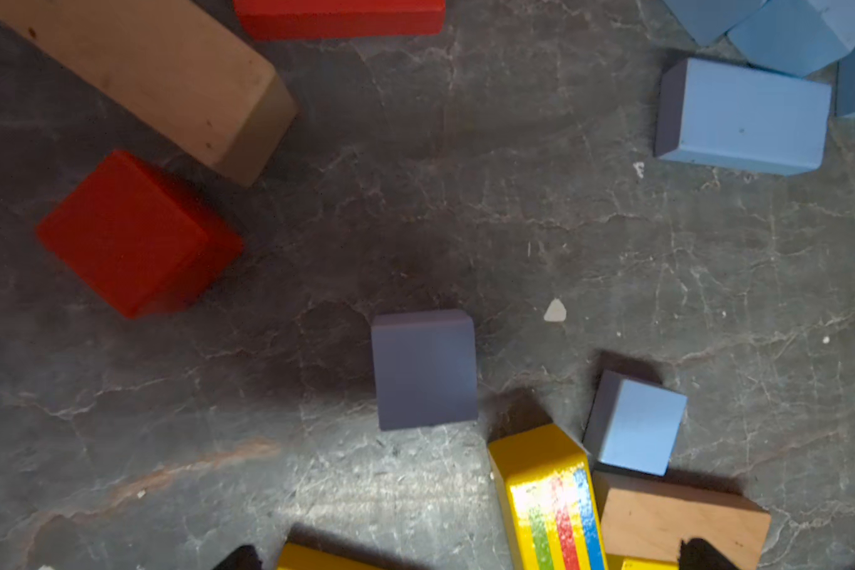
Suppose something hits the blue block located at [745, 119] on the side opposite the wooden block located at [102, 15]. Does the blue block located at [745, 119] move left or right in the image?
left
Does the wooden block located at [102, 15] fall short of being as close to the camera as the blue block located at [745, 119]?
no
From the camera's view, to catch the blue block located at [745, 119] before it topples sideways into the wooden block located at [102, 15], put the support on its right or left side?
left
